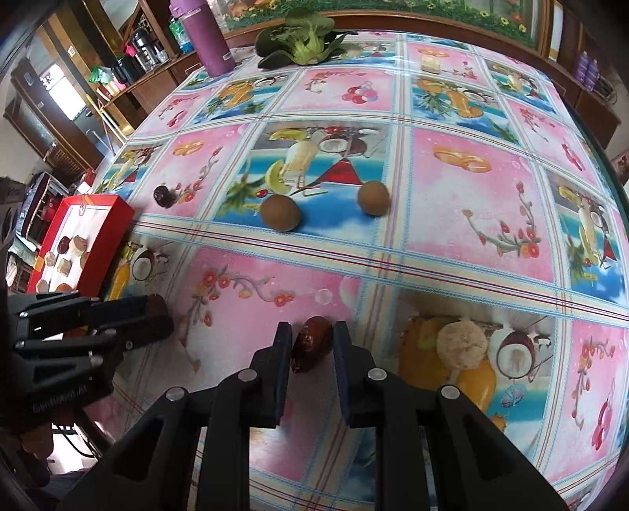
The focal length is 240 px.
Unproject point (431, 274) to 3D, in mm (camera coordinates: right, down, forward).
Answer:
(71, 5, 130)

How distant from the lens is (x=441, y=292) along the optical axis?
4.93 inches

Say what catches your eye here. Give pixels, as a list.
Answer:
- leafy green vegetable (302,41)
- purple bottle (210,39)

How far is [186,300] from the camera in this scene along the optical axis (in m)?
0.154

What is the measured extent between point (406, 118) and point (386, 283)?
165 mm

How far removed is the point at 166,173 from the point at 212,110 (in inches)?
4.92

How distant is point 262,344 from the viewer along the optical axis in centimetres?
13.3

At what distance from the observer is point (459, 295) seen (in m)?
0.122

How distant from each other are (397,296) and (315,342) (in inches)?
2.09

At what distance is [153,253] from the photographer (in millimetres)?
180

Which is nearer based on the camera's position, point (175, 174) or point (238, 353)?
point (238, 353)

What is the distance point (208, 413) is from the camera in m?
0.063

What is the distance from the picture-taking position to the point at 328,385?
0.117 meters

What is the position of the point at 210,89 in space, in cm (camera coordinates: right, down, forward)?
(-18.1, -31.6, 32.0)

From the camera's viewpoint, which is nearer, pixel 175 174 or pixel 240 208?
pixel 240 208

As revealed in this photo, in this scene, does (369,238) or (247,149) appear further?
(247,149)

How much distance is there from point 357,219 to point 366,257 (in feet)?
0.090

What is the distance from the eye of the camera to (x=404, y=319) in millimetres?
124
